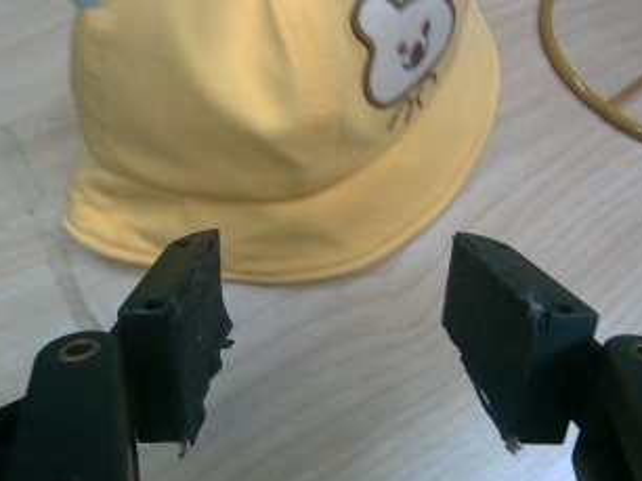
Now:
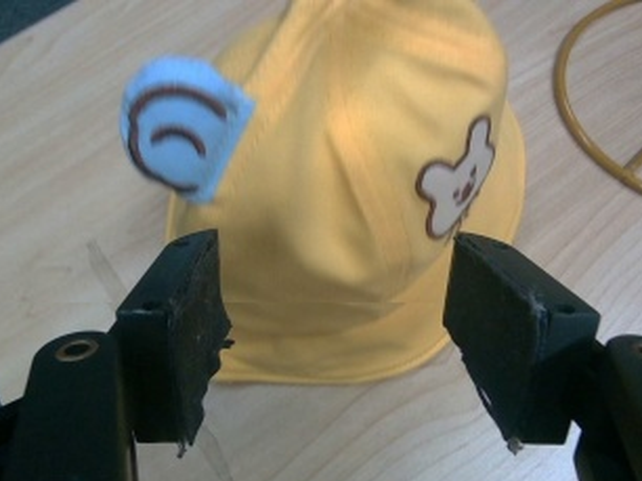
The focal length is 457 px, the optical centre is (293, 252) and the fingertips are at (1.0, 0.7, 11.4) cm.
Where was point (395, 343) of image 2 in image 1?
[327, 236]
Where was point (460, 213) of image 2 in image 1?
[410, 85]
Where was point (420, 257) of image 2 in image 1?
[357, 127]
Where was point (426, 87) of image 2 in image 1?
out of view
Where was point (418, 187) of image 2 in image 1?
[354, 22]
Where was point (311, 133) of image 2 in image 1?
out of view
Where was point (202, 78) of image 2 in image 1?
out of view
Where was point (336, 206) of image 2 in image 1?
[253, 32]
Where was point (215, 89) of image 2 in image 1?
out of view
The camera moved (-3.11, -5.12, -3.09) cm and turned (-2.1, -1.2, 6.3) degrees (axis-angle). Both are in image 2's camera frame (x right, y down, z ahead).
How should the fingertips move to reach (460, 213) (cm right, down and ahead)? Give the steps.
In image 1: (410, 85)
Lens distortion: small
With the camera's turn undone = (410, 85) rotated by (2.1, 1.2, -6.3) degrees = (402, 52)
Parallax in y = 52 - 213 = -161 px
Pixels from centre = 52 - 252 = -200 px
Depth = (focal length × move down - pixels from centre × move ahead) / parallax = (457 × (-5.12) - (-200) × (-3.09)) / (-161) = (-2339.84 - 618) / (-161) = -2957.84 / (-161) = 18.4 cm
Right of the camera = (x - centre x) × depth / focal length = (460 - 293) × 18.4 / 457 = 6.7 cm
Down from the camera = (y - centre y) × depth / focal length = (213 - 252) × 18.4 / 457 = -1.6 cm
Offset = (right, down, depth) - fingertips = (6.7, -1.6, 18.4) - (1.0, 0.7, 11.4) = (5.7, -2.3, 7.0) cm
Would the fingertips close on that exact spot? no
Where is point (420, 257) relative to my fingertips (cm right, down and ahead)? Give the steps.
In image 1: (357, 127)
Lens distortion: small
With the camera's turn undone = (357, 127) rotated by (2.1, 1.2, -6.3) degrees = (352, 102)
Parallax in y = 102 - 257 = -155 px
Pixels from centre = 102 - 252 = -150 px
Depth = (focal length × move down - pixels from centre × move ahead) / parallax = (457 × (-5.12) - (-150) × (-3.09)) / (-155) = (-2339.84 - 463.5) / (-155) = -2803.34 / (-155) = 18.1 cm
Right of the camera = (x - centre x) × depth / focal length = (420 - 293) × 18.1 / 457 = 5.0 cm
Down from the camera = (y - centre y) × depth / focal length = (257 - 252) × 18.1 / 457 = 0.2 cm
Offset = (right, down, depth) - fingertips = (5.0, 0.2, 18.1) - (1.0, 0.7, 11.4) = (4.0, -0.5, 6.7) cm
Would the fingertips close on that exact spot? no
